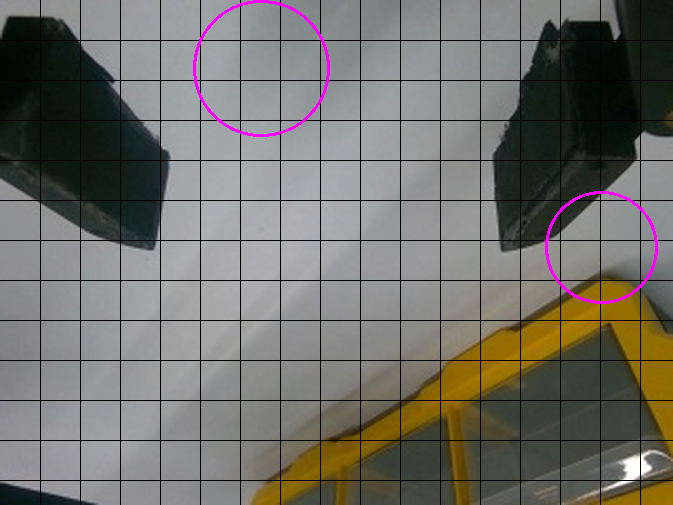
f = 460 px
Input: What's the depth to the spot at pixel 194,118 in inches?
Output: 8.4 in
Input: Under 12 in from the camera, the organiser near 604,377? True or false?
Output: true
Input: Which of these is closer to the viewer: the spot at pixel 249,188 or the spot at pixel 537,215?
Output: the spot at pixel 537,215
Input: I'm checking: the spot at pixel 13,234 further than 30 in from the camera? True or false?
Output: false
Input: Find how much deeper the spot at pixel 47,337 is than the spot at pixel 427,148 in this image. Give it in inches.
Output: 4.7 in
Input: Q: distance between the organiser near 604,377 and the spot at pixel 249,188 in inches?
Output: 8.0 in
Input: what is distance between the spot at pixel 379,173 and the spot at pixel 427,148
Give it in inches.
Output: 1.0 in
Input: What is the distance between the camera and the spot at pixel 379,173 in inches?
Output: 8.7 in
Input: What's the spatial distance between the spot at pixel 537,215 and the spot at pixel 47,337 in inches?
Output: 13.9 in
